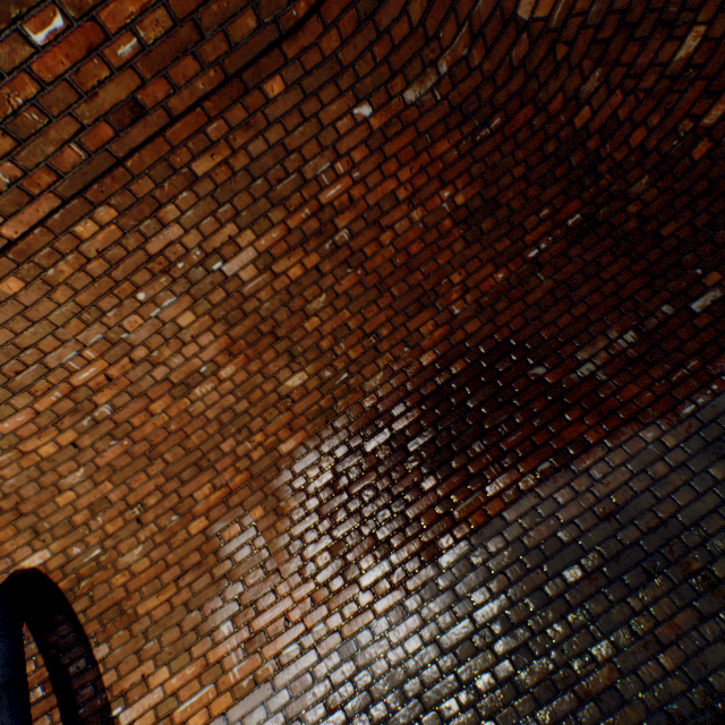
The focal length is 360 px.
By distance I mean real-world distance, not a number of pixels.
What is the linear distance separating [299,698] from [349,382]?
2149 mm

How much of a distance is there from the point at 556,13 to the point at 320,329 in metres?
2.51

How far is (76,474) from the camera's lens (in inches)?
107

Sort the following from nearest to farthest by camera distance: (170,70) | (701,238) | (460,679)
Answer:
(170,70) → (460,679) → (701,238)

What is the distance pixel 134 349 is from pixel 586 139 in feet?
11.8

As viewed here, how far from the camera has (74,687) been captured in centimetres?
262

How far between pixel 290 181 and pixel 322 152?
276mm

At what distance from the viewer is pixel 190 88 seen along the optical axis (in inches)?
70.8

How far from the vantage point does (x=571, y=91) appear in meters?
2.54

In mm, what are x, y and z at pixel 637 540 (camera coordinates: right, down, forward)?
(1695, 1101, 2236)

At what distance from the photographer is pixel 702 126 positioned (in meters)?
2.56

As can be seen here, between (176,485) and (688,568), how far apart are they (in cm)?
345

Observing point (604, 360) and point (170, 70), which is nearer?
point (170, 70)

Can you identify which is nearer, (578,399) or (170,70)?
(170,70)

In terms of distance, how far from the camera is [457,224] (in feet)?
8.94

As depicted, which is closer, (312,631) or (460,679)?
(460,679)

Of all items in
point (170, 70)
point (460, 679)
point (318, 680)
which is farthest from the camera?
point (318, 680)

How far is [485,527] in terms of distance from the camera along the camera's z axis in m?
2.47

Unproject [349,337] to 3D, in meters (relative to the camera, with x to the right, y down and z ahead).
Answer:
(-0.10, -0.20, 2.79)

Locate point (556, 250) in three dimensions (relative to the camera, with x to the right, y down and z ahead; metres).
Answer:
(1.49, -0.85, 2.78)

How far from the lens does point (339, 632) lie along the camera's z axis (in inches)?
98.3

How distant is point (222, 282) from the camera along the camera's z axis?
2512mm

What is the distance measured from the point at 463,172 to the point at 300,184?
1189 mm
